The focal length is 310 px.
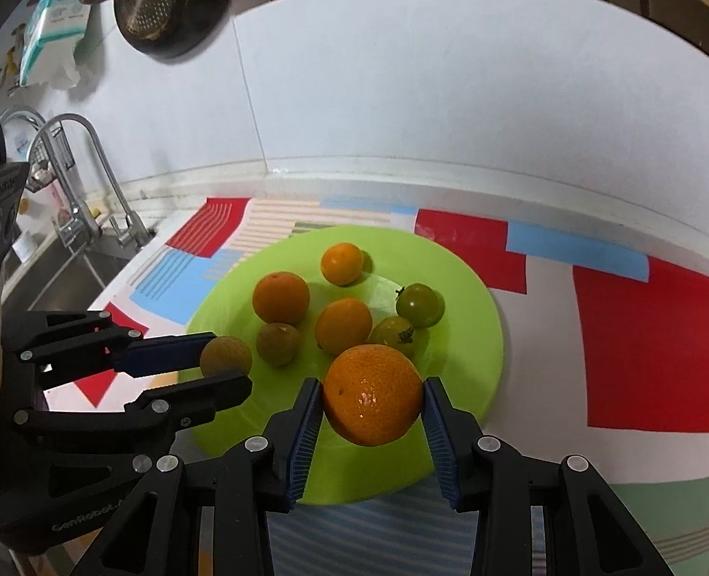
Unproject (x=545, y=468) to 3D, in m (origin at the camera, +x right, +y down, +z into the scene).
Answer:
(0.051, 0.049, 0.061)

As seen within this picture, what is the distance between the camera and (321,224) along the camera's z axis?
0.307 metres

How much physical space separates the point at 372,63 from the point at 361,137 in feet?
0.257

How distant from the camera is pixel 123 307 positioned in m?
0.264

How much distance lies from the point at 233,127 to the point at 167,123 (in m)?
0.135

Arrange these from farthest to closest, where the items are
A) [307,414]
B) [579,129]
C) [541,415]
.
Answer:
[579,129]
[541,415]
[307,414]

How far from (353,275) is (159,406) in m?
0.164

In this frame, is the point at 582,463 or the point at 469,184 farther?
the point at 469,184

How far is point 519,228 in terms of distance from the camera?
9.85 inches

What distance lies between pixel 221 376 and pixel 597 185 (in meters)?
0.323

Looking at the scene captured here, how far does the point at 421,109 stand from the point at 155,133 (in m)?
0.396

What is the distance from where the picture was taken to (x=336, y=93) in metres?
0.252

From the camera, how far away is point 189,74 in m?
0.274

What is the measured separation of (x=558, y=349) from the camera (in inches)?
6.94

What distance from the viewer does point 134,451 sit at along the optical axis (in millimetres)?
80

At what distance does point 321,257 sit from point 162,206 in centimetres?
38.9

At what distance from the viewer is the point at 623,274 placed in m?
0.204

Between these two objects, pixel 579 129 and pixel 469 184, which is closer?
pixel 579 129

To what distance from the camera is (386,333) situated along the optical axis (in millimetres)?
174

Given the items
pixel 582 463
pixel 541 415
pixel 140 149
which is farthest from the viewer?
pixel 140 149

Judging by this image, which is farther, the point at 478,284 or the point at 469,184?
the point at 469,184

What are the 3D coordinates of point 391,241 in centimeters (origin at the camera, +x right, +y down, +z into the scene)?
(3.0, -3.8, 25.2)

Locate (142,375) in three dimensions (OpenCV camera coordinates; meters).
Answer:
(-0.106, 0.041, 0.122)
